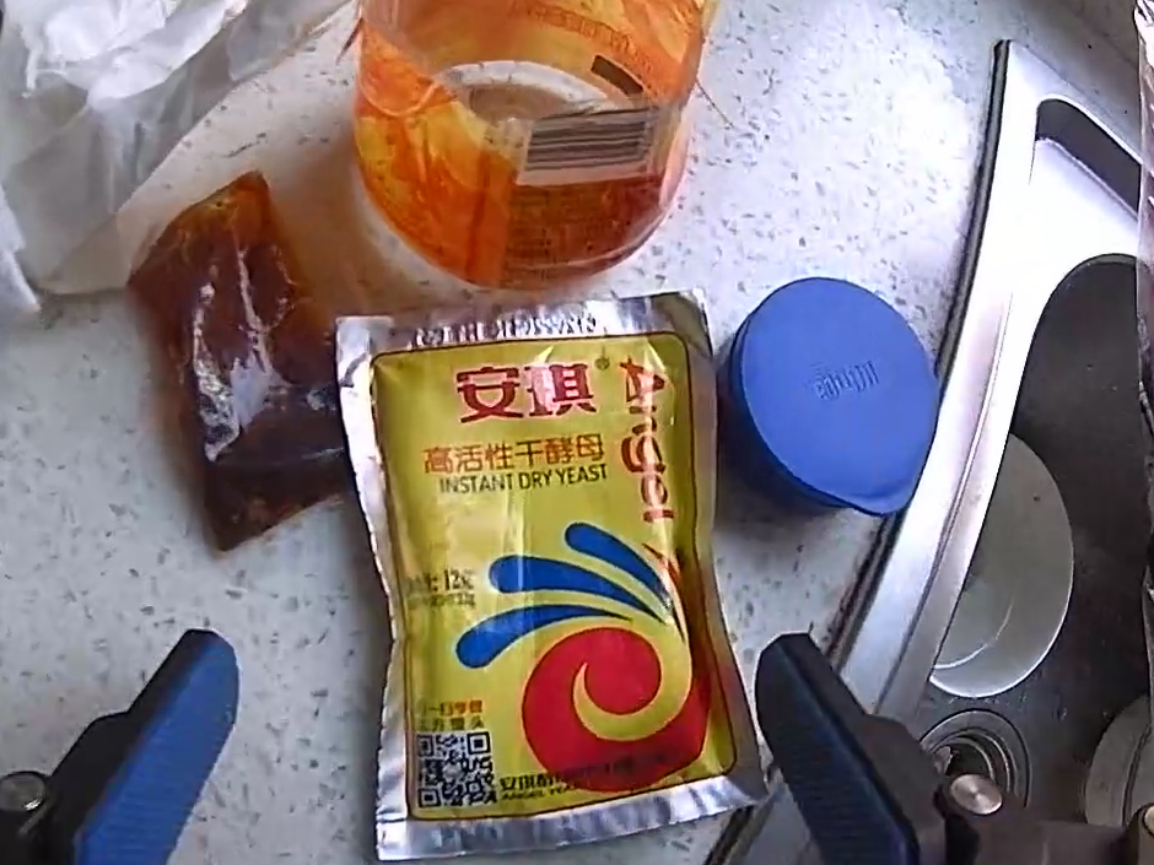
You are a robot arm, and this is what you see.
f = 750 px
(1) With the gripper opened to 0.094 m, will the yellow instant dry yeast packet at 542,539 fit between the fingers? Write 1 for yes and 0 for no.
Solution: 1
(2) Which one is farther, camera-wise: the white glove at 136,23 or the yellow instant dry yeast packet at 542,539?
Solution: white glove
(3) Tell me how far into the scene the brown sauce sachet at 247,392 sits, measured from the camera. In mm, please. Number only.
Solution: 130
